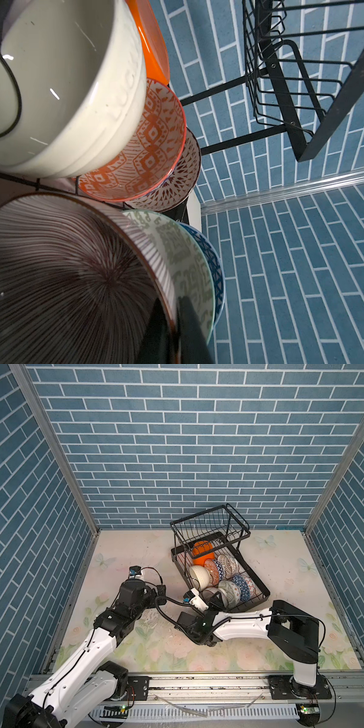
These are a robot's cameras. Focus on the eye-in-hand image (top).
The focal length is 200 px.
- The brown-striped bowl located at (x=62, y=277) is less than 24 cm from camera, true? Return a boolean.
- True
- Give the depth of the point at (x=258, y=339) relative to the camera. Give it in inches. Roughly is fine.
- Its depth is about 20 in.
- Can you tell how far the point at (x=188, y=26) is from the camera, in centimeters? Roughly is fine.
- Approximately 43 cm.
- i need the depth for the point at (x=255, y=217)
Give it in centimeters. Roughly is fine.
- 74 cm from the camera.
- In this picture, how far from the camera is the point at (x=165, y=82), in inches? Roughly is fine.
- Looks like 9 in.
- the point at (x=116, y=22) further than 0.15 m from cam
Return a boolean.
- False
